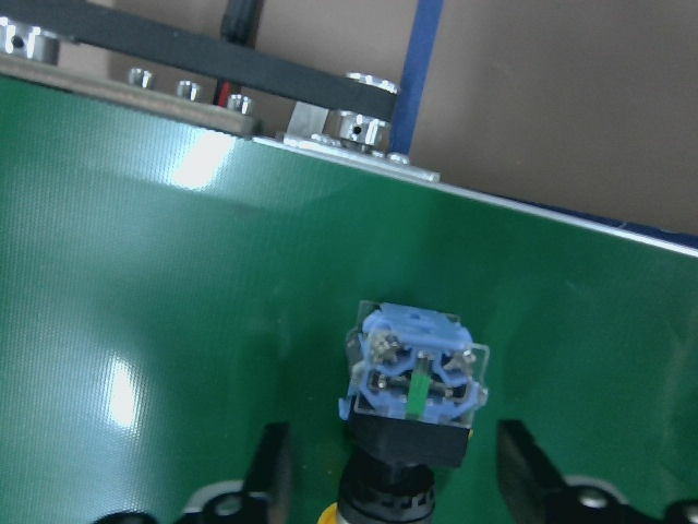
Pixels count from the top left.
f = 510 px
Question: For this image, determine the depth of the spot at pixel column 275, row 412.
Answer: 0.18 metres

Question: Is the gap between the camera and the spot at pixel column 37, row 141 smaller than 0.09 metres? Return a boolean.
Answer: false

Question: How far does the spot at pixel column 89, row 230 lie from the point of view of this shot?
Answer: 0.17 metres

